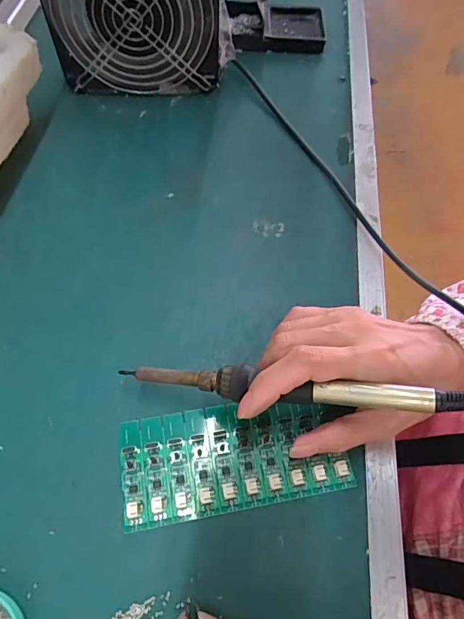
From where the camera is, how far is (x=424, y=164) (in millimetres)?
1528

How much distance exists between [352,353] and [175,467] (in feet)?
0.419

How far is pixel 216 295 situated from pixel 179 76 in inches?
9.22

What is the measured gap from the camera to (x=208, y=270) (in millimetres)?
343

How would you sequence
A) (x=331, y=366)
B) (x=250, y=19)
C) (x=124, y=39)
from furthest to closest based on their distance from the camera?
1. (x=250, y=19)
2. (x=124, y=39)
3. (x=331, y=366)

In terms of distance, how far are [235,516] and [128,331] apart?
144 millimetres

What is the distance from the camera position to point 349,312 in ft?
0.892

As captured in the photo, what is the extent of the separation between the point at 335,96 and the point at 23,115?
0.997 ft

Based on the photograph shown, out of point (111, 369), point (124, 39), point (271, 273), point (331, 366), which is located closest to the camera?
point (331, 366)

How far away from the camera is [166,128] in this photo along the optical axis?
0.411 meters

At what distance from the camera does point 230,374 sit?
251mm

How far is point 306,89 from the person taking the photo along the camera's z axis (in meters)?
0.445

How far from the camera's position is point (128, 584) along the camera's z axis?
0.781 feet

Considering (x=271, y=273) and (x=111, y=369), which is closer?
(x=111, y=369)

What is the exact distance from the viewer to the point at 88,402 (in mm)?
287

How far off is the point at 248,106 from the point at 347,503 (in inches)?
14.38

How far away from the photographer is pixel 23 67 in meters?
0.332

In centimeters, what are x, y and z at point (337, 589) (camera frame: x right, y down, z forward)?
(5.8, 15.4, 24.0)

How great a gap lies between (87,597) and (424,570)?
0.255 m

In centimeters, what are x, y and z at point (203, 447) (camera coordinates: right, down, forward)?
(-1.8, 8.6, 27.1)

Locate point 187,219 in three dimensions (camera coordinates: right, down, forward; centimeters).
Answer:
(-3.8, -7.6, 36.2)

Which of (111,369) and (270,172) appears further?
(270,172)
